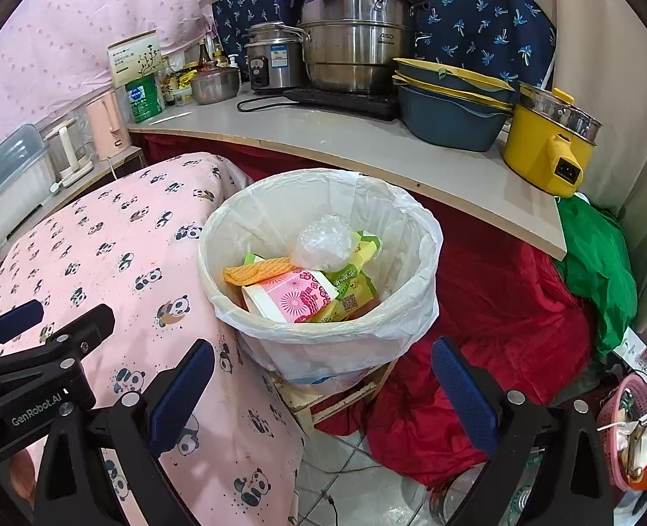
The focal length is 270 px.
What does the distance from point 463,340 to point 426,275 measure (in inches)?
19.62

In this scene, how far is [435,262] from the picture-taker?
0.710 feet

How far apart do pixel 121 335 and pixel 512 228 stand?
17.27 inches

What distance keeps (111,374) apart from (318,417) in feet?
1.722

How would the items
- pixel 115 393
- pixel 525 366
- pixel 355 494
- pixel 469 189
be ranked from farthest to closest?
pixel 355 494
pixel 525 366
pixel 469 189
pixel 115 393

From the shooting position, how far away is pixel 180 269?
0.250m

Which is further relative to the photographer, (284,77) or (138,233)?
(284,77)

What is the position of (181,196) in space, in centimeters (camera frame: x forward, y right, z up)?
(35.3, -21.1, 9.9)

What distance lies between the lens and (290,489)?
168mm

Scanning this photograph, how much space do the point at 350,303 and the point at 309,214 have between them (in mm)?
145

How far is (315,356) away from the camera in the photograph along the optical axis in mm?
240

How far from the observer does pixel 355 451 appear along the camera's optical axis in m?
0.708

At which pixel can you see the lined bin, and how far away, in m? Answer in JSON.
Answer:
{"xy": [413, 323], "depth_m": 0.218}

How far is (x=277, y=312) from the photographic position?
25.4 centimetres

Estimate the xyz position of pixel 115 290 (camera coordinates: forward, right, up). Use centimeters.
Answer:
(23.6, -23.4, -3.0)

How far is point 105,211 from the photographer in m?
0.365

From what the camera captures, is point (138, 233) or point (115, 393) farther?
point (138, 233)

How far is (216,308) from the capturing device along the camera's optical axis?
0.206 m
